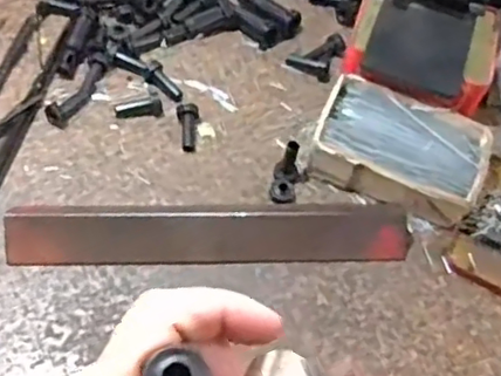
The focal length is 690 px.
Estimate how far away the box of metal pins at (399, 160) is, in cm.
54.7
